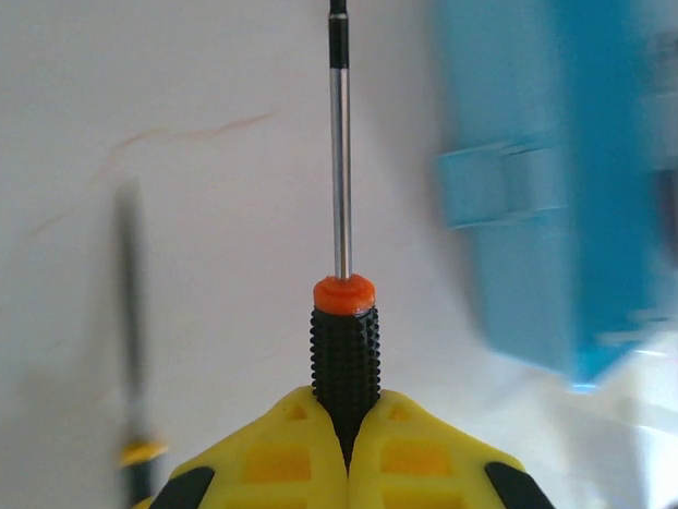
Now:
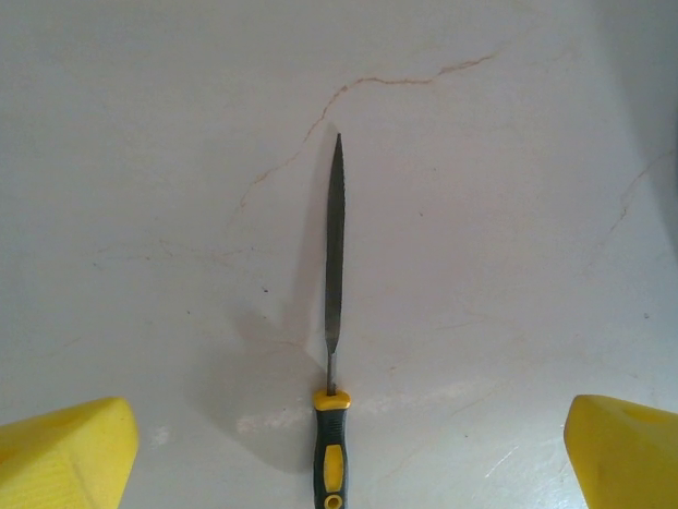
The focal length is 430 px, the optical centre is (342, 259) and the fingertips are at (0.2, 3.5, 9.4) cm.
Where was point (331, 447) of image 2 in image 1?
[140, 504]
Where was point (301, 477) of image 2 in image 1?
out of view
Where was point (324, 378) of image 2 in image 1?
[129, 432]
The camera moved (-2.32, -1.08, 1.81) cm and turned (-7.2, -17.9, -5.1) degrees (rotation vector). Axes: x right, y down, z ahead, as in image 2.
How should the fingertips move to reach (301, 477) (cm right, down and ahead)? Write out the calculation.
Same point in image 1: out of view, so can't triangulate
Estimated depth ≈ 20.8 cm
Right of the camera = (x − centre x) × depth ÷ focal length = (301 − 342) × 20.8 ÷ 430 = -2.0 cm
Down from the camera = (y − centre y) × depth ÷ focal length = (477 − 259) × 20.8 ÷ 430 = 10.5 cm
Offset = (right, down, depth) − fingertips = (-2.0, 10.5, 20.8) − (0.2, 3.5, 9.4) = (-2.2, 7.0, 11.4) cm
If I closed now, would that point be between the fingertips? no
